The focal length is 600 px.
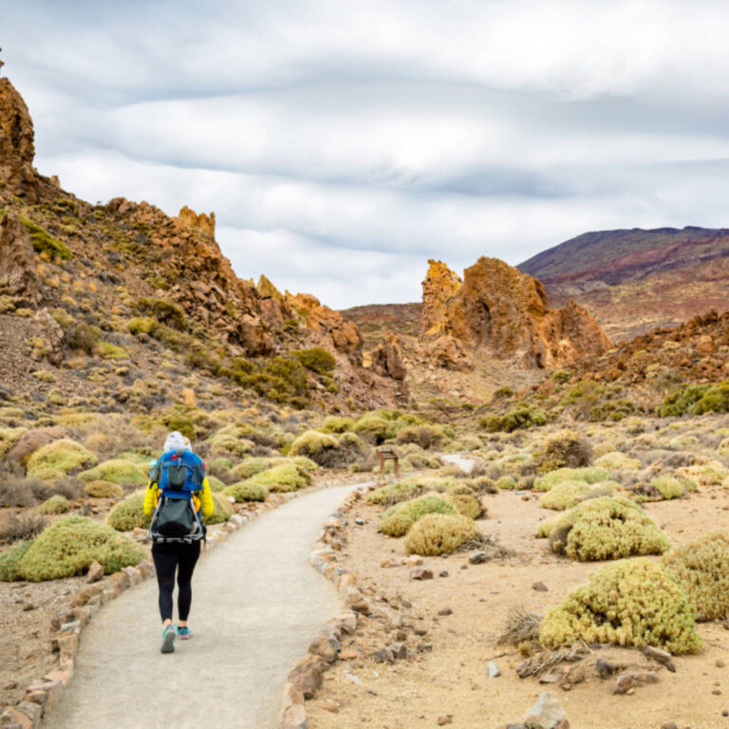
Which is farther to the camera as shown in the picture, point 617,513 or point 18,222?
point 18,222

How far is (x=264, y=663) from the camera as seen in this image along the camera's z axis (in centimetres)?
541

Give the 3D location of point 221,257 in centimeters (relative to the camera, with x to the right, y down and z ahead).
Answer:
(-1158, -865, 4859)

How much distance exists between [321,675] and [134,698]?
1473 mm

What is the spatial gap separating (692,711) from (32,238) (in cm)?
3838

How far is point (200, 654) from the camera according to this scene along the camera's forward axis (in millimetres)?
5652

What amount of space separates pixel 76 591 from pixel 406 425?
2802 centimetres

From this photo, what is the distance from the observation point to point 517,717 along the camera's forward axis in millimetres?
4125

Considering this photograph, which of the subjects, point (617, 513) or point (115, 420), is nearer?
point (617, 513)

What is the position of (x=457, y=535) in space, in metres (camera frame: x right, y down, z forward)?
(1.65, 3.06, 10.70)

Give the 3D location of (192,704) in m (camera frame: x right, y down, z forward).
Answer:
(-1.31, 2.59, 4.57)

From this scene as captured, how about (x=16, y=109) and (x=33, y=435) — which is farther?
(x=16, y=109)

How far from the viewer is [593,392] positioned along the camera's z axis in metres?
37.8

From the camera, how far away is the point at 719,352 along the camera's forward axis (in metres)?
37.2

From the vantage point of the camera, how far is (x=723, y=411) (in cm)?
2741

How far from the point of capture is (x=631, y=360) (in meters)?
40.8

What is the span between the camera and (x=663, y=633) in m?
5.14

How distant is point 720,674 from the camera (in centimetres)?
450

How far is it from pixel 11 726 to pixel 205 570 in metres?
5.10

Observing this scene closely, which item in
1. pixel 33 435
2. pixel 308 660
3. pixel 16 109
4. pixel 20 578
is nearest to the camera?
pixel 308 660

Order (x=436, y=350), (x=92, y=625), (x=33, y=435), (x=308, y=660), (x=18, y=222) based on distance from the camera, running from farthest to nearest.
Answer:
(x=436, y=350), (x=18, y=222), (x=33, y=435), (x=92, y=625), (x=308, y=660)

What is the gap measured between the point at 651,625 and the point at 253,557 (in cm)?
640

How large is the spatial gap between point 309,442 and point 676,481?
15.0 m
